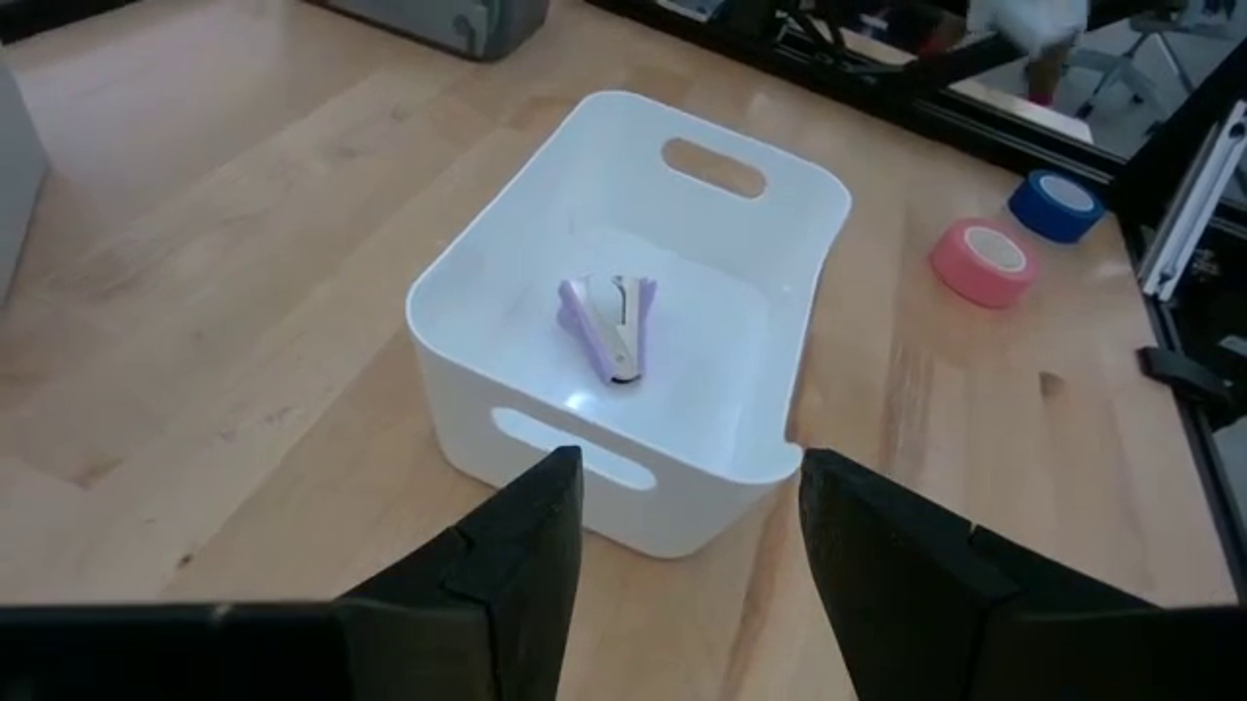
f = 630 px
> open gripper how much for the blue tape roll? Measure in cm. Round it.
Around 6 cm, I'd say.
> What's the z-distance of the small lilac stapler from the camera? Measure in cm. Round it.
31 cm.
> What does the small lilac stapler measure across? Measure in cm. Round it.
Maybe 4 cm.
